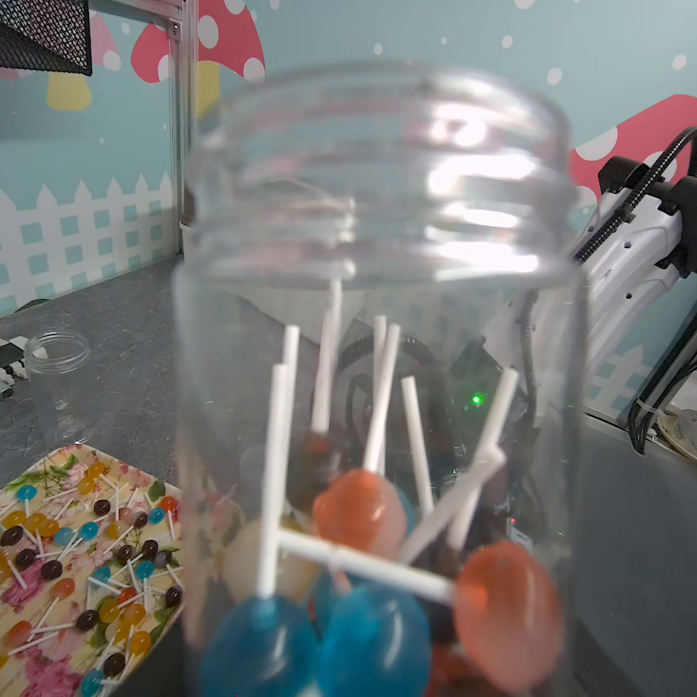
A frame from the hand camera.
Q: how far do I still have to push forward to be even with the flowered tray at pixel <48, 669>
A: 89 mm.
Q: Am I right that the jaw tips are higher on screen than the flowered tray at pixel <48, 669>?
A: Yep.
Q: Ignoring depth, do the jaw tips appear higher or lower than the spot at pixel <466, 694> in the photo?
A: Higher.
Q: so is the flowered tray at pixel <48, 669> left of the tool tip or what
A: Yep.
